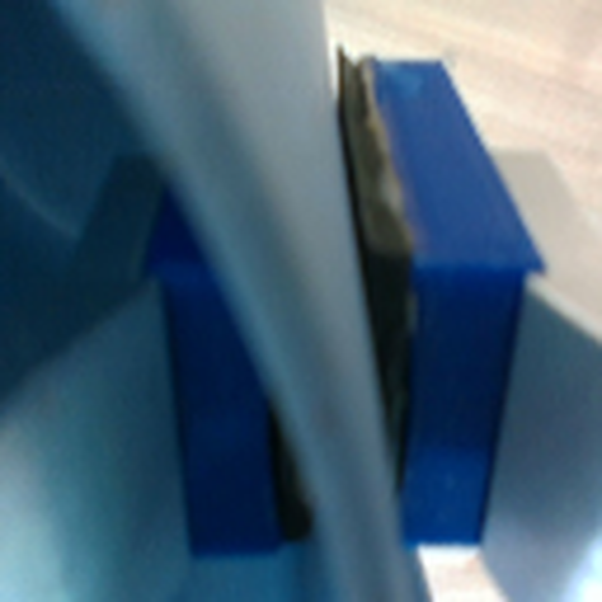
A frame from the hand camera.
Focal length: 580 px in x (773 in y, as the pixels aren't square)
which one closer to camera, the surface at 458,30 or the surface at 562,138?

surface at 458,30

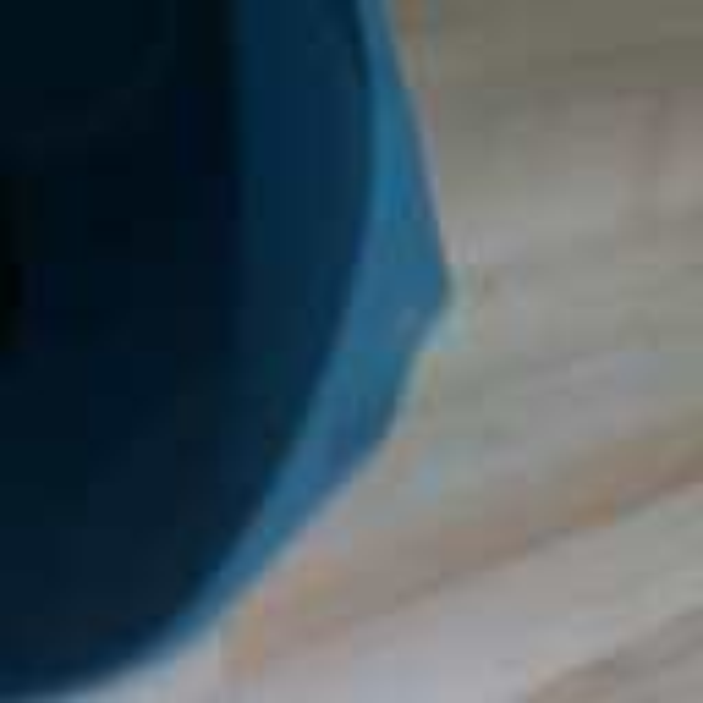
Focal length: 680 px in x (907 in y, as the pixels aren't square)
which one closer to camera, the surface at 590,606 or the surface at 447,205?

surface at 447,205

